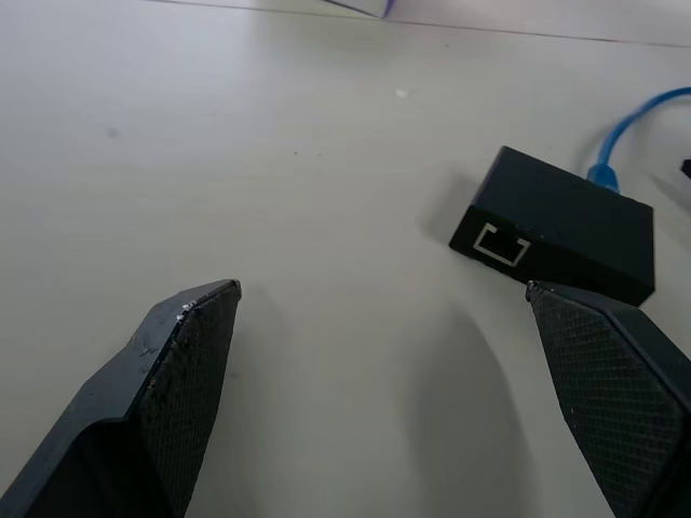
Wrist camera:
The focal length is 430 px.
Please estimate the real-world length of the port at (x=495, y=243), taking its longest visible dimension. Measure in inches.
Approx. 0.6 inches
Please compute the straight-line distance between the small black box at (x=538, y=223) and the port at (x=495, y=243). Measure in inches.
Approx. 0.5 inches
